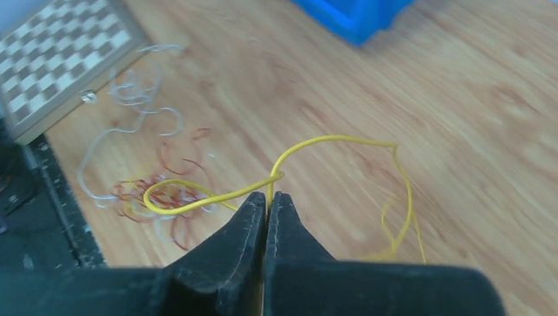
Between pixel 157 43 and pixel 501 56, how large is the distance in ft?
1.81

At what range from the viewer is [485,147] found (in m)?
0.45

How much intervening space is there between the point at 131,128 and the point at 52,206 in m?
0.17

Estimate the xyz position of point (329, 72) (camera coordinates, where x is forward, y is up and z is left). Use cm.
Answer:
(55.5, 12.7, -7.5)

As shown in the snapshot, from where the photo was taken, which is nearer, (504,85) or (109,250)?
(504,85)

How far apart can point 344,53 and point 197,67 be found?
244mm

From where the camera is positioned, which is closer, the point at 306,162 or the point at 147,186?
the point at 306,162

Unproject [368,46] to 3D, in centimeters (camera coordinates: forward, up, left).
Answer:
(55.4, 16.5, -13.2)

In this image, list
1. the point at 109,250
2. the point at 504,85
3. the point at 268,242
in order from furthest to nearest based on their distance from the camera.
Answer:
the point at 109,250
the point at 504,85
the point at 268,242

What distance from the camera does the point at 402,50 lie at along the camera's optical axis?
53.6 cm

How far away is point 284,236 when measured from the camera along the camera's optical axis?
3.84 inches

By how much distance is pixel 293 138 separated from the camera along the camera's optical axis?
1.732 feet

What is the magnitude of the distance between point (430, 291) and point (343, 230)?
44.1 centimetres

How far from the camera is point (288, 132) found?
534 mm

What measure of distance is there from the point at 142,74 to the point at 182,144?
17.5 cm

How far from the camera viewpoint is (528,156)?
1.430 ft

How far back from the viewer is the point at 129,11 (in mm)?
717

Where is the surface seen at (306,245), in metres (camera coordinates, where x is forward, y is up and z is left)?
(0.091, -0.021, -0.007)

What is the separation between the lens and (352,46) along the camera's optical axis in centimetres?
56.1

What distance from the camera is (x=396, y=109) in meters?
0.50

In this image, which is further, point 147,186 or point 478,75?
point 147,186

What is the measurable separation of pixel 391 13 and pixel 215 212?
14.86 inches

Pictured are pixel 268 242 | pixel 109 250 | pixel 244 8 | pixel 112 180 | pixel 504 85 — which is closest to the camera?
pixel 268 242
